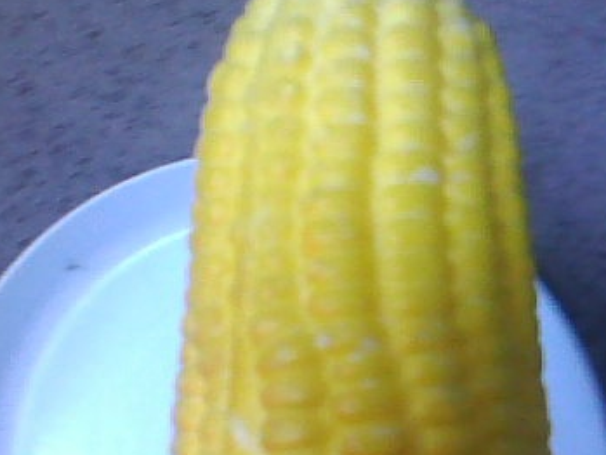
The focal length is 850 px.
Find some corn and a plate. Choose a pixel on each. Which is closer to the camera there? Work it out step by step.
Corn: pixel (365, 386), depth ≈ 8.1 cm
Plate: pixel (42, 421), depth ≈ 25.2 cm
Compare the depths: 8.1 < 25.2
Answer: corn
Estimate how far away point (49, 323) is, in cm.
25.5
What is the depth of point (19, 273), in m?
0.25
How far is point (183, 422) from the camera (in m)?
0.09
